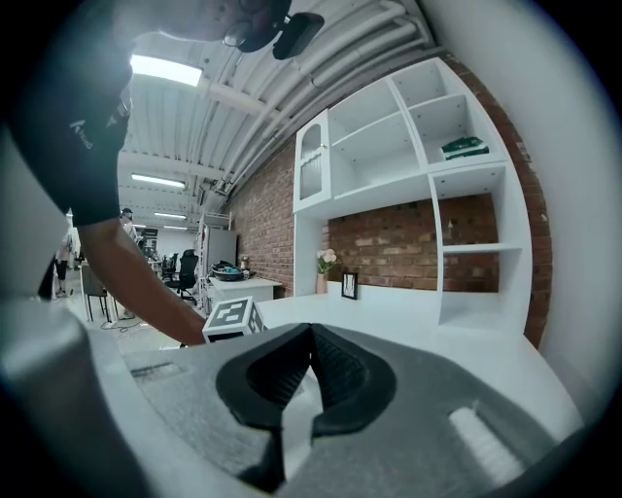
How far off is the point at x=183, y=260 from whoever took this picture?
2526 mm from the camera.
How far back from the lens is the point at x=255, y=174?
Somewhere near 2471 mm.
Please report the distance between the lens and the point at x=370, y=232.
Depth: 880 mm.
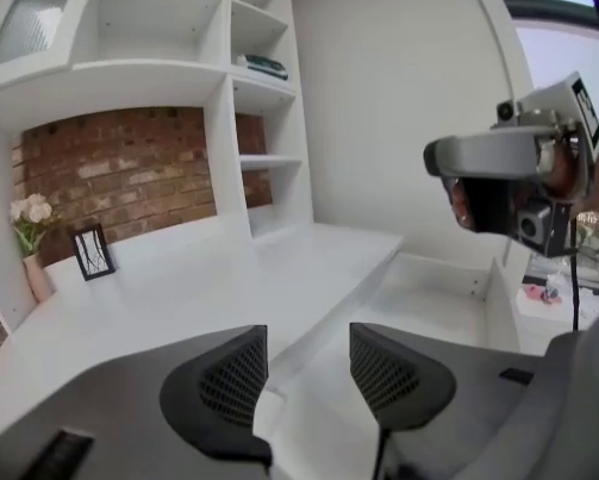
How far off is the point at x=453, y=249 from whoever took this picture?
630 mm from the camera.
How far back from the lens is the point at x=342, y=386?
Somewhere near 230 mm.
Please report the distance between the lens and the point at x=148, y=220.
Depth: 577 mm.
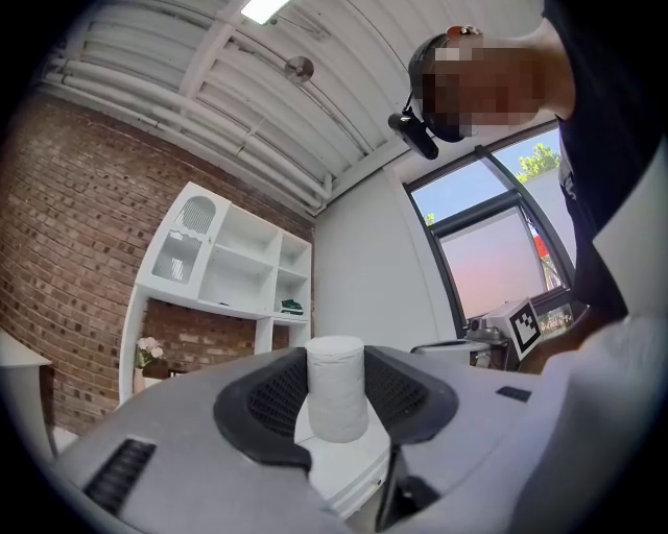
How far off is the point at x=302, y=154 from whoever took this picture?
1640 mm from the camera.
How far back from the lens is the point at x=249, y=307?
Somewhere near 1043 mm.
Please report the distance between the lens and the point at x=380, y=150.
Depth: 1568 mm.
